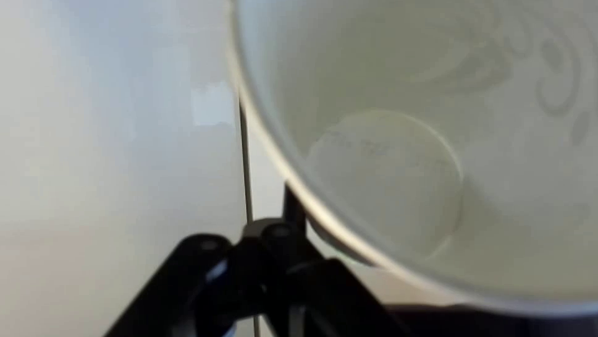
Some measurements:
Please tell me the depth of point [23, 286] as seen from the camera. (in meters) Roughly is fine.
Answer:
Roughly 1.41 meters.
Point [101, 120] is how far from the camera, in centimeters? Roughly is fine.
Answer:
It's 132 centimeters away.
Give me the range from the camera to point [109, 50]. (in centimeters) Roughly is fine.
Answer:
Estimated at 128 centimeters.
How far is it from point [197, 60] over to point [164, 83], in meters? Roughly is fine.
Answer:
roughly 0.12 meters
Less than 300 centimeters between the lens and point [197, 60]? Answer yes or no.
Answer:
yes
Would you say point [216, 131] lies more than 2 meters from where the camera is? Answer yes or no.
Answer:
no
